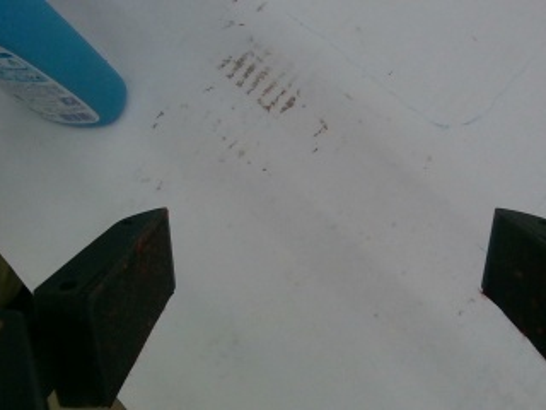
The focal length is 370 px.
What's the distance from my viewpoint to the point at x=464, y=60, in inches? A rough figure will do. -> 13 inches
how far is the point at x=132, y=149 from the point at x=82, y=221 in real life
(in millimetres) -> 79 millimetres
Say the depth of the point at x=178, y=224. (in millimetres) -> 337 millimetres
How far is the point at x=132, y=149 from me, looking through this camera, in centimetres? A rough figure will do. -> 36 centimetres
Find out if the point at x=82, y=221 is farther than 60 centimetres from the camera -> no
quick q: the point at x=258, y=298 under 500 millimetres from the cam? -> yes
